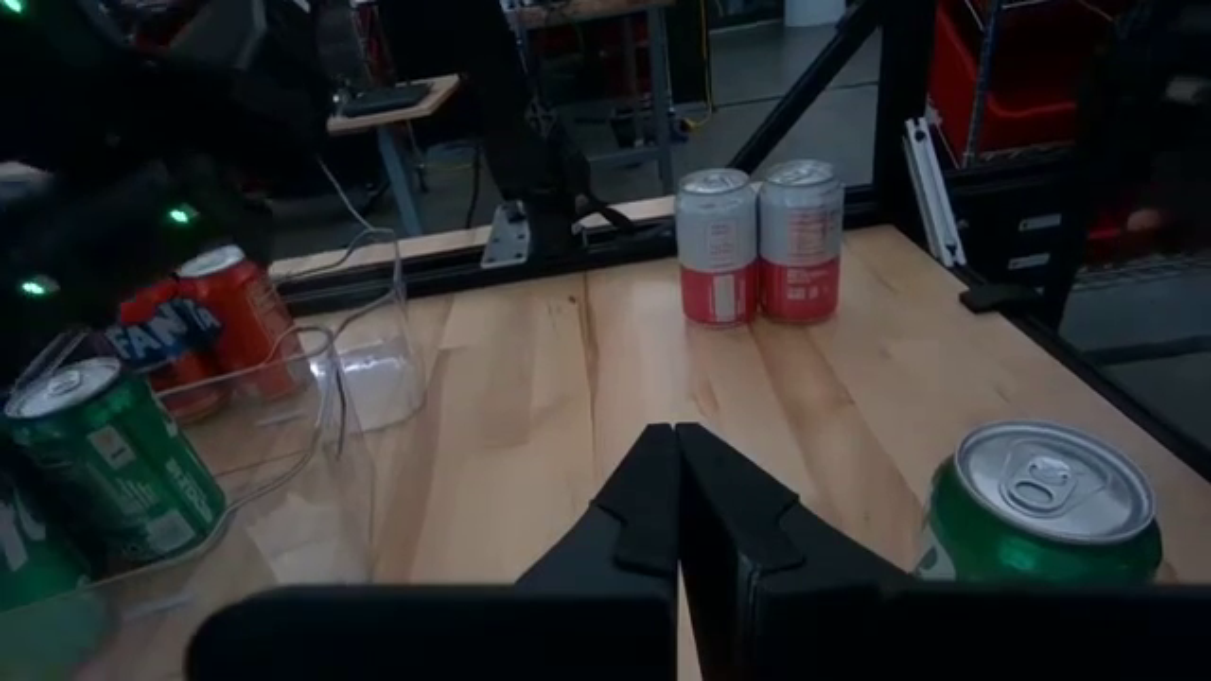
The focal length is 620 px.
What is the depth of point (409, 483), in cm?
42.7
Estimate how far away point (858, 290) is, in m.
0.56
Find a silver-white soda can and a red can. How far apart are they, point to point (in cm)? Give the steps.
Silver-white soda can: at (716, 197), depth ≈ 47.6 cm
Red can: at (224, 282), depth ≈ 48.3 cm
Gap across the image ≈ 39.4 cm
Depth gap = 48.3 − 47.6 = 0.7 cm
Straight-line distance = √(gap across the image² + depth gap²) = √(39.4² + 0.7²) = 39.4 cm
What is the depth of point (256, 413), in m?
0.53
